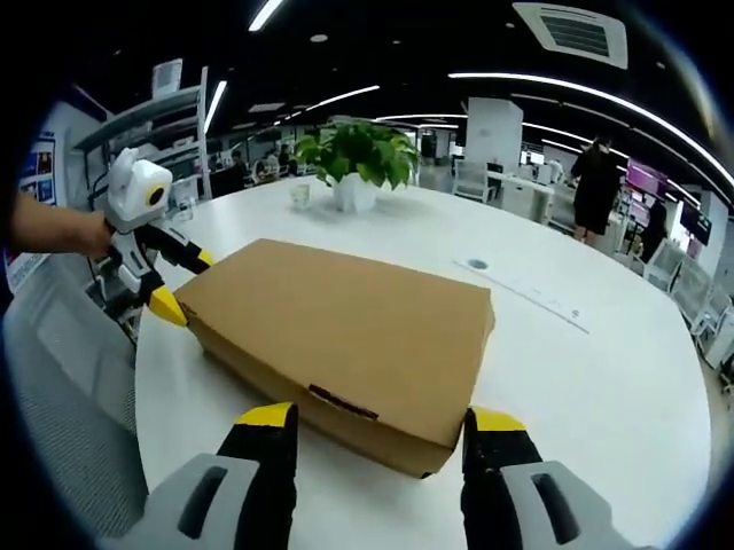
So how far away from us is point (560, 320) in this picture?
0.307 metres, roughly.

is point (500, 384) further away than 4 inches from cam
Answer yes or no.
yes

